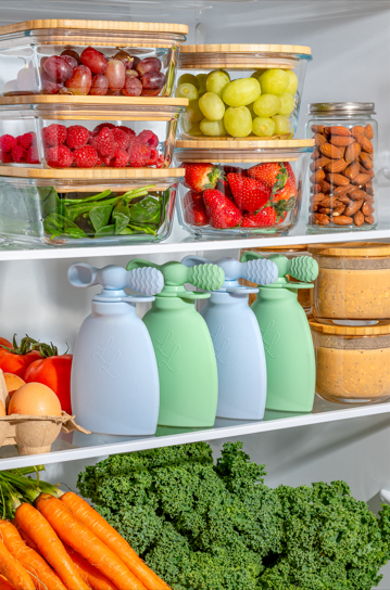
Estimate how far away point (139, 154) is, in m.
1.34
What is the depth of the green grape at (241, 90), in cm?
138.4
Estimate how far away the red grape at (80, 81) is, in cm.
130.8
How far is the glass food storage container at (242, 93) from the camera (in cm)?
139.6
